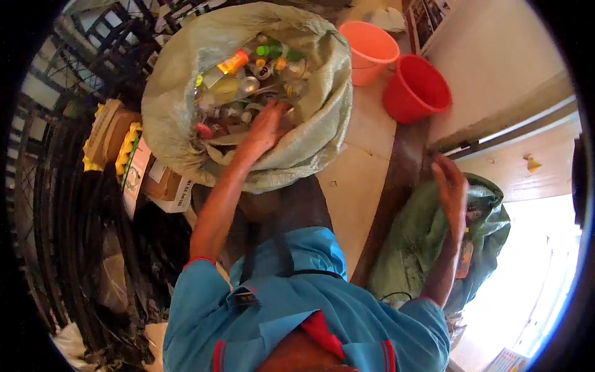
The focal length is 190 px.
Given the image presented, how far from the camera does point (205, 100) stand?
1.694 ft

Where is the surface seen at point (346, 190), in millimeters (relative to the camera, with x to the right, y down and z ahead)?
(223, 38, 833)

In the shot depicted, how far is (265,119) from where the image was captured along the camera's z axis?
365 millimetres

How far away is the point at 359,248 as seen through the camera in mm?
780

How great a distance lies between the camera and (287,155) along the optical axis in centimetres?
39.0

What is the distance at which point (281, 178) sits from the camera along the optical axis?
47.4 cm

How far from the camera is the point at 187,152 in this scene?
0.399 m

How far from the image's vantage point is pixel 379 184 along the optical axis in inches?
33.22

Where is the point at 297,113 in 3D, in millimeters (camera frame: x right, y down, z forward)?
(1, -148, 394)

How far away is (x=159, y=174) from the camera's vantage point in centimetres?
56.3

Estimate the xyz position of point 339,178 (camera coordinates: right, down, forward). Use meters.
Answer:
(0.190, -0.013, 0.836)

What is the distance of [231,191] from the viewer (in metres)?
0.351

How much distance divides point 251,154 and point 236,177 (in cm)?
5.3
